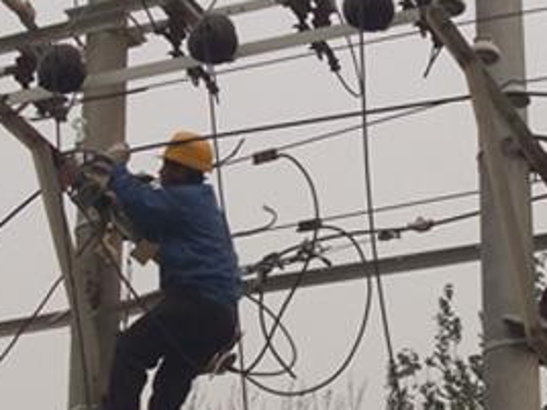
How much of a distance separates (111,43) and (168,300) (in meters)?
1.55

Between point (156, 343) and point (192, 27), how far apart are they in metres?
1.65

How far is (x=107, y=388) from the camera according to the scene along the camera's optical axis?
8.97 meters

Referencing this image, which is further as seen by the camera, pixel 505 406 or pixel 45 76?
pixel 45 76

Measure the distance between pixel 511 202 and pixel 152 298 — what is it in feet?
6.18

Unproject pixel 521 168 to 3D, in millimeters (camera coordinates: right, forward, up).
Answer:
(1041, 8604, 153)

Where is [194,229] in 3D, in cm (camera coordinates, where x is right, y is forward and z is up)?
(-35, 916, -11)

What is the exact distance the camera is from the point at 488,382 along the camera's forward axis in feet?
26.9

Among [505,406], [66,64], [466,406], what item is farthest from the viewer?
[466,406]

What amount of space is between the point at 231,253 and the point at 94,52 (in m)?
1.33

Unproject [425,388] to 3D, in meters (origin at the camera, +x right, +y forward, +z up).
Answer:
(1.76, 23.60, -2.13)

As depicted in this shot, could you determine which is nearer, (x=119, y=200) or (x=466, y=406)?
(x=119, y=200)

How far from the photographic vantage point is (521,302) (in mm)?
8185

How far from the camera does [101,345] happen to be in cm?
912

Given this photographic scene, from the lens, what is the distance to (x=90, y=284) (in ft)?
30.3

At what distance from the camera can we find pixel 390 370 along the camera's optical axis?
8.23 meters

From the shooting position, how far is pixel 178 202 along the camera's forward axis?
9.14 metres

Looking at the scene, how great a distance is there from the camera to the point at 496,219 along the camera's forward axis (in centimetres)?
840

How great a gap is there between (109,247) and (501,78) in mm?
1927

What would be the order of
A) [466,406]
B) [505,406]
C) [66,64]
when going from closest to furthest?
[505,406], [66,64], [466,406]

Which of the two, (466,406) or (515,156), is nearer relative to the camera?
(515,156)

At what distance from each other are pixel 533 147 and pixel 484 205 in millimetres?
349

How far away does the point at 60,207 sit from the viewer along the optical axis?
901 centimetres
